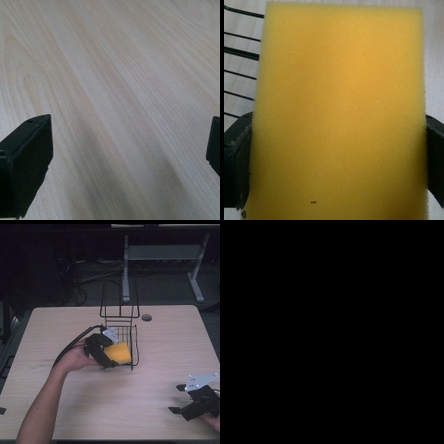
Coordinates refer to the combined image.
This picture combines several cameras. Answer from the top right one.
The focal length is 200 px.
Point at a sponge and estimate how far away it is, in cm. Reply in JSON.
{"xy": [337, 113], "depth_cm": 7.7}
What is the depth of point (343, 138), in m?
0.076
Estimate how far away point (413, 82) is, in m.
0.079
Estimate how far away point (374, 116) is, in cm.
7.7
